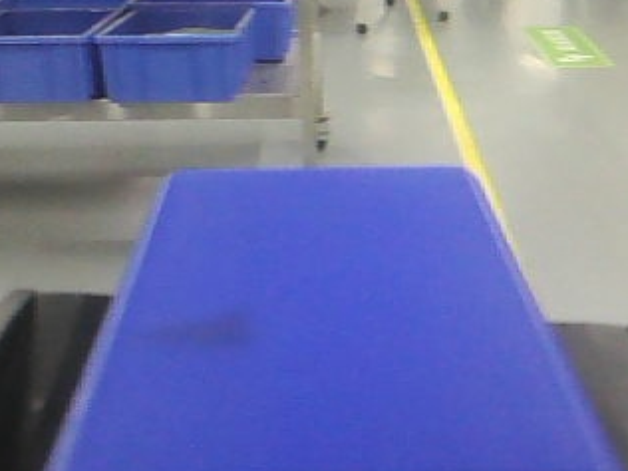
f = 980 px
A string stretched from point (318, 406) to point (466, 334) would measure 0.016 m.
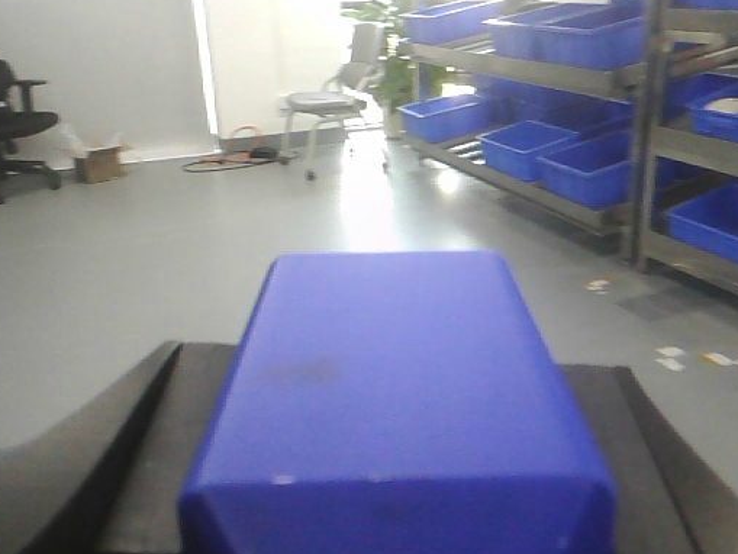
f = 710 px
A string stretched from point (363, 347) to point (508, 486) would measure 0.028 m.
